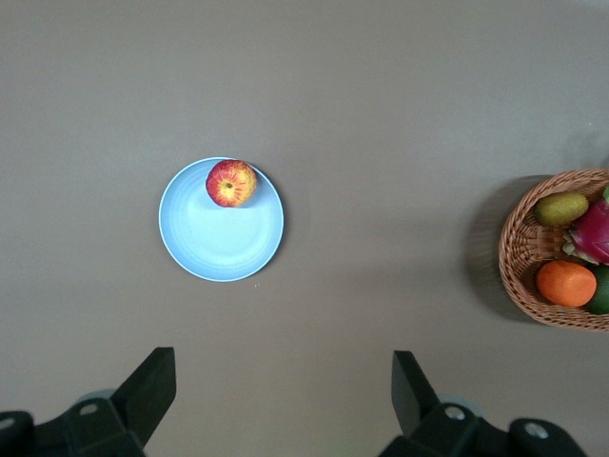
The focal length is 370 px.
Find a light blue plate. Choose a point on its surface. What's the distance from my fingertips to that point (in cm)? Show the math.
Where the fingertips would meet: at (284, 372), depth ≈ 16.4 cm
Light blue plate: at (219, 243), depth ≈ 60.7 cm
Ahead = object depth − fingertip depth = 60.7 − 16.4 = 44.3 cm
Right of the fingertips ≈ -13.5 cm
Down from the fingertips ≈ -4.5 cm
Total distance = √(ahead² + right² + down²) = √(44.3² + (-13.5)² + (-4.5)²) = 46.5 cm
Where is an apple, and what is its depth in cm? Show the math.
Pixel: (231, 181)
Edge pixels: (206, 183), (256, 183)
Span in pixels = 256 − 206 = 50 px
True span ≈ 7.3 cm
Depth = focal length × true span ÷ span in pixels = 370 × 7.3 ÷ 50 = 54.0 cm
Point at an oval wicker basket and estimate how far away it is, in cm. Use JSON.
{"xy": [527, 245], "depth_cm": 59.3}
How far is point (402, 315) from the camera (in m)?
0.63
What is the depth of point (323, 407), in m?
0.65
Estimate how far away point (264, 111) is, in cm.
58.6
